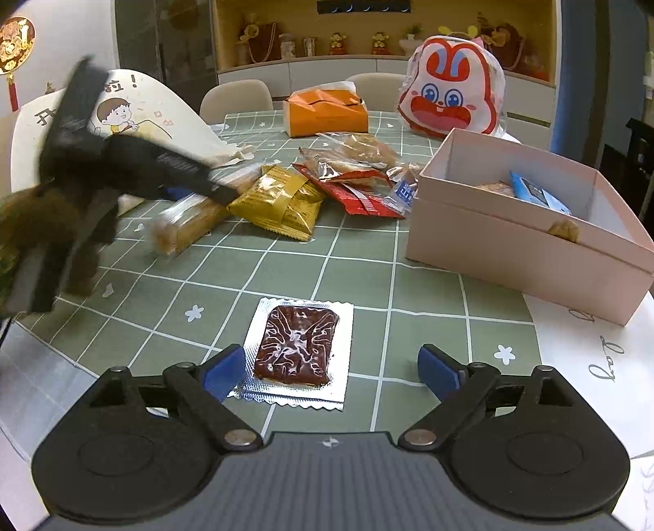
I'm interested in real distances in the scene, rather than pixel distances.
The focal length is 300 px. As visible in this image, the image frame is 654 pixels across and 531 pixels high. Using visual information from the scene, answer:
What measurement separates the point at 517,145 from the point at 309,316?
315 millimetres

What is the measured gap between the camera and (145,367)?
0.513 ft

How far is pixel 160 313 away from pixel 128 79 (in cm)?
40.0

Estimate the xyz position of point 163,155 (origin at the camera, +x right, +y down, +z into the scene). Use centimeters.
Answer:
(-10.4, -7.7, 15.7)

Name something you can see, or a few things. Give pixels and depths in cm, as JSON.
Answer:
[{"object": "blue packet", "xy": [540, 196], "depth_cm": 24.8}, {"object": "open pale pink cardboard box", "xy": [519, 245], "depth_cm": 17.8}]

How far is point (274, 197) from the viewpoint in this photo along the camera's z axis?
0.249 metres

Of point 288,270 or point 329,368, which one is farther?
point 288,270

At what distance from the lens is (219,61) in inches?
49.26

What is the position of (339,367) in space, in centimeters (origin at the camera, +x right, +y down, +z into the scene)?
(0.4, 4.7, 15.7)

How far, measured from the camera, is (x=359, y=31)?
1.189 m

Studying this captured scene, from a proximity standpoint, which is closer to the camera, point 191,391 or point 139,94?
point 191,391

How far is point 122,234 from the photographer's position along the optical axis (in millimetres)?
280

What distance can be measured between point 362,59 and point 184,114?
3.558 ft

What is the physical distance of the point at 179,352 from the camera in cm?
16.6

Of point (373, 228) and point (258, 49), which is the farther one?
point (258, 49)

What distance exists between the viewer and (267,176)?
265 mm

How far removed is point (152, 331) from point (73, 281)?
0.073 m

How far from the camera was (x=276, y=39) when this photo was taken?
1.276 m
